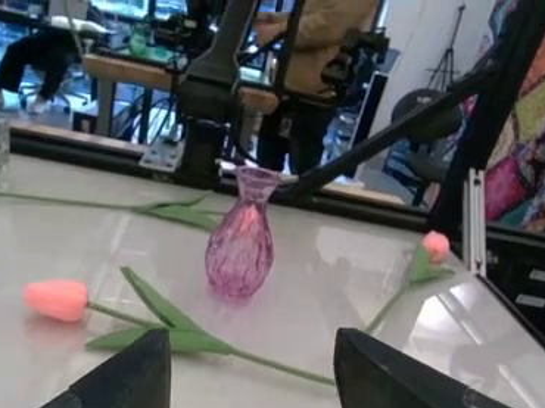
nearest to gripper (the pink vase | the leaf at (156, 302)) ... The leaf
